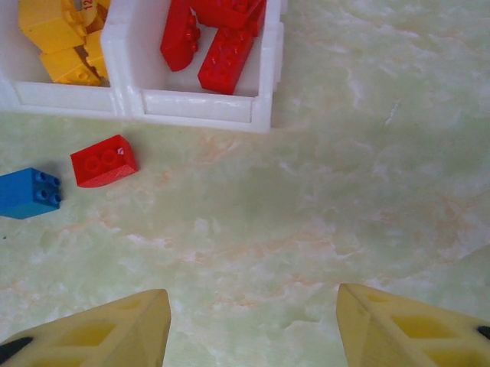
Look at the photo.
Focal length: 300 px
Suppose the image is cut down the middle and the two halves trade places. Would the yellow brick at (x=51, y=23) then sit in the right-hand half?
yes
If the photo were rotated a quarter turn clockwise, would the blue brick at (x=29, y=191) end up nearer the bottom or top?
top
